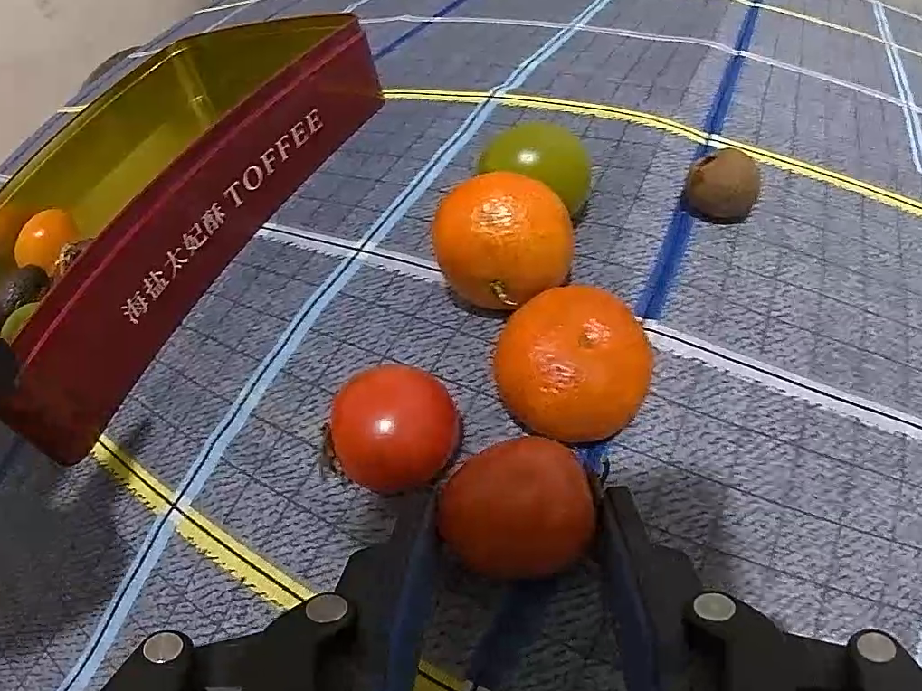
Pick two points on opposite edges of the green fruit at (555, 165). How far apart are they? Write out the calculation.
Physical size ≈ 3.3 cm
Edge pixels: (495, 138), (589, 181)
Size in the image = √((589 - 495)² + (181 - 138)²) = 103 px
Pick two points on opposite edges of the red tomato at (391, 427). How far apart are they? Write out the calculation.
Physical size ≈ 3.1 cm
Edge pixels: (331, 446), (455, 408)
Size in the image = √((455 - 331)² + (446 - 408)²) = 130 px
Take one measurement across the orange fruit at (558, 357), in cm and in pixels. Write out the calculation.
Physical size ≈ 3.6 cm
Edge pixels: (499, 336), (647, 389)
Size in the image = √((647 - 499)² + (389 - 336)²) = 157 px
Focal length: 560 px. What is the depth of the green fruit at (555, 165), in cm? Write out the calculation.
Depth = focal length × physical size / size in the image = 560 × 3.3 / 103 = 17.9 cm
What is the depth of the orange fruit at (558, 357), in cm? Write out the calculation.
Depth = focal length × physical size / size in the image = 560 × 3.6 / 157 = 12.8 cm
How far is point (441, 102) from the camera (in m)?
0.254
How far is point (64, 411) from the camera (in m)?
0.144
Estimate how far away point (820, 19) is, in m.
0.305
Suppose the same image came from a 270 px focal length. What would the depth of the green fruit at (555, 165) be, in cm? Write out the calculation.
Depth = focal length × physical size / size in the image = 270 × 3.3 / 103 = 8.7 cm
